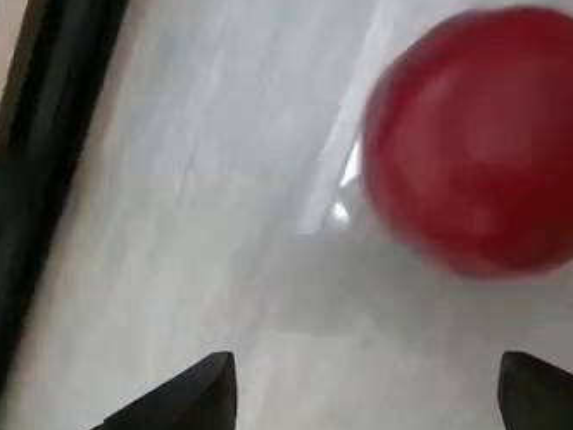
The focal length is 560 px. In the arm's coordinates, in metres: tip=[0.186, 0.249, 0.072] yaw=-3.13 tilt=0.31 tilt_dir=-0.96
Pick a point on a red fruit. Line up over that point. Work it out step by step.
Red fruit: pixel (504, 140)
Going straight down, the gripper lands at: (391, 317)
Offset right in the picture ≈ 0.028 m
Offset up in the picture ≈ 0.049 m
Picture right, in the arm's axes = (cos(yaw), sin(yaw)) = (cos(-3.13), sin(-3.13)) = (-1.000, -0.012)
Picture up, in the arm's axes = (-sin(yaw), cos(yaw)) = (0.012, -1.000)
Move = offset right × picture right + offset up × picture up = 0.028 × (-1.000, -0.012) + 0.049 × (0.012, -1.000) = (-0.027, -0.049) m
Target = tip + move = (0.186, 0.249) + (-0.027, -0.049) = (0.159, 0.200) m
Length of the move = √((-0.027)² + (-0.049)²) = 0.056 m
Already lined up (within 0.02 m)? 0.056 ≥ 0.02, so no
